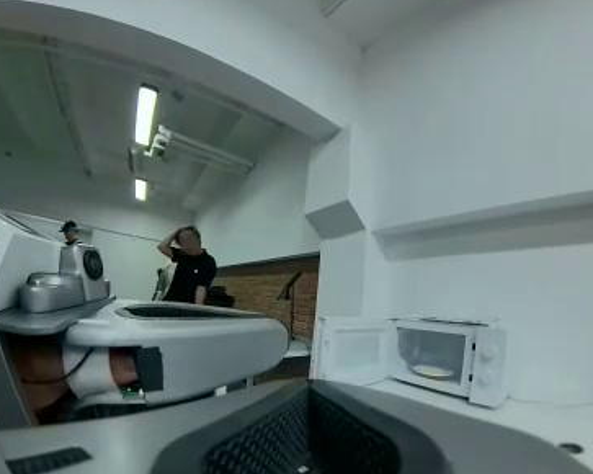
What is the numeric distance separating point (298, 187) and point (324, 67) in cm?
100.2

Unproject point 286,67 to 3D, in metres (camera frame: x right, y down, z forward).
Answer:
(-0.073, -1.020, 1.365)

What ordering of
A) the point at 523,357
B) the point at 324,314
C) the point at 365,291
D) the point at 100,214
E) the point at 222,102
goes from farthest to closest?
the point at 100,214 → the point at 222,102 → the point at 324,314 → the point at 365,291 → the point at 523,357

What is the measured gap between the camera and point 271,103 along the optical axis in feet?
4.636

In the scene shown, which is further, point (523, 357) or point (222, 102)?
point (222, 102)

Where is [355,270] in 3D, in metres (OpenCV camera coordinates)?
(0.327, 0.185, 1.340)

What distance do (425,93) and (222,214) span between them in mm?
3413

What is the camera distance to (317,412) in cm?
9.0

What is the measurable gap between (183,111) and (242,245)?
1908 millimetres

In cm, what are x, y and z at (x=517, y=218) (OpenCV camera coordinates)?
(95.2, -10.6, 84.6)

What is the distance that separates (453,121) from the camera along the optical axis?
1050mm

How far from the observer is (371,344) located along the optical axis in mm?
828

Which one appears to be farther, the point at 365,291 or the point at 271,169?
the point at 271,169

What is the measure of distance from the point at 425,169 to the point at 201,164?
12.332 ft

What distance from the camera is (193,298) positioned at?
1949mm

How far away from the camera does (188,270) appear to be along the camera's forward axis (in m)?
1.963

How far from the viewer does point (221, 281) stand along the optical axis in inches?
146.91

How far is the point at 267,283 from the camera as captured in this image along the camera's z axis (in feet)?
8.213

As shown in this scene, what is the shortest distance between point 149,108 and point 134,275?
12.895ft

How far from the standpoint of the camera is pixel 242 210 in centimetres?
327.1

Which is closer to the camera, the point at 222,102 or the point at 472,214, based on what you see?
the point at 472,214

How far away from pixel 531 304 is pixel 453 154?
75.3 cm

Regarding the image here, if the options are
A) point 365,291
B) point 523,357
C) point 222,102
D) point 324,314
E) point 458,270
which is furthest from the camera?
point 222,102
